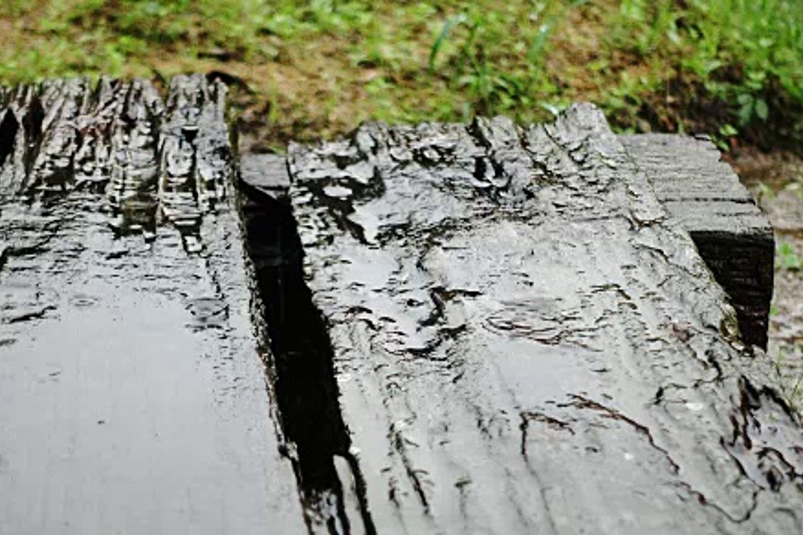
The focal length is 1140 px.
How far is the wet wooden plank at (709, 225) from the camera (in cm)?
65.2
